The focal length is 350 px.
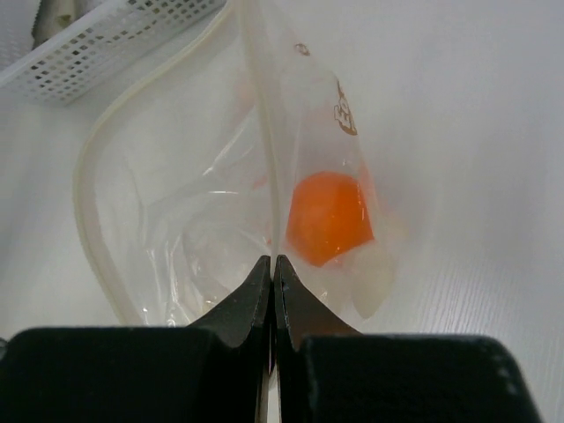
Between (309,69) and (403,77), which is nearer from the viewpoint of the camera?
(403,77)

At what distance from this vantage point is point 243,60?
1.266ft

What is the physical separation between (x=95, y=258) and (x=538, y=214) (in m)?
0.446

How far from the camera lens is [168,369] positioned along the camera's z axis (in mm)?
31

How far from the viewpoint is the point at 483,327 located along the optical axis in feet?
0.923

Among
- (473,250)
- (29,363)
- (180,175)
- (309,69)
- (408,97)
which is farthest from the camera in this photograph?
(180,175)

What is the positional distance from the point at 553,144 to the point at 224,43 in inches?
13.64

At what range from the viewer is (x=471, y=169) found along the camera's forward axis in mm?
304

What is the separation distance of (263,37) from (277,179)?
169 millimetres

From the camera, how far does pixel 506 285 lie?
0.925 feet

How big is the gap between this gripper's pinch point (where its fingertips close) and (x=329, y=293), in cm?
16.7

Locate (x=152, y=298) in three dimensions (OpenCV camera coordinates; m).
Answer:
(-0.140, 0.090, 0.370)

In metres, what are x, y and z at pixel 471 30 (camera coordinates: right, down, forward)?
(0.179, -0.175, 0.324)

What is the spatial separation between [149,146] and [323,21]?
0.241 meters

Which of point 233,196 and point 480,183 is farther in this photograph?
point 233,196

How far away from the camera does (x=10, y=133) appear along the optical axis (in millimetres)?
469

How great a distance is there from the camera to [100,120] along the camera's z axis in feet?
1.395

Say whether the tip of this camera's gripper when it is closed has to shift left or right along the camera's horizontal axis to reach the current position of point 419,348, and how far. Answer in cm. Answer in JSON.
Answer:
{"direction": "right", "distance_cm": 1.7}

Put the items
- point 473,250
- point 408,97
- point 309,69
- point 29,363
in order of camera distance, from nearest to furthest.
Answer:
point 29,363 < point 473,250 < point 408,97 < point 309,69

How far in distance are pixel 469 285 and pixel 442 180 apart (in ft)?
0.307

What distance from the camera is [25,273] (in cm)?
42.1

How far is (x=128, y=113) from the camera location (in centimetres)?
42.0

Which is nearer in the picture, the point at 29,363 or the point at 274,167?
the point at 29,363

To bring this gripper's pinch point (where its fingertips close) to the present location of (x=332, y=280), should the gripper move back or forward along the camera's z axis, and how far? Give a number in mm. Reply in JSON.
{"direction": "forward", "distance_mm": 155}

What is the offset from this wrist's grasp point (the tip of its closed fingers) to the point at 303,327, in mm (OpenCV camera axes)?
(9, 5, -71)

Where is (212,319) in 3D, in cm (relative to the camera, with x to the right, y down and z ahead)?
(-1.6, 2.5, 8.1)

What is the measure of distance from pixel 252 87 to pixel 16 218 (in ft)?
1.143
